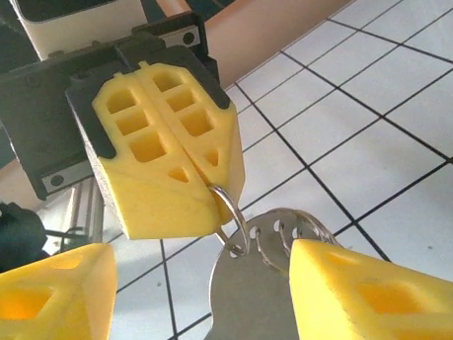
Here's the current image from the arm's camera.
1. In the tool frame, what's the up-or-down component of the offset to the flat silver key at (259, 293) from the tool axis?
Down by 0.042m
2. For this image, determine the depth of the flat silver key at (259, 293).
0.135m
3. Need the left-right offset of the flat silver key at (259, 293) wrt the fingertips.
Right by 0.020m
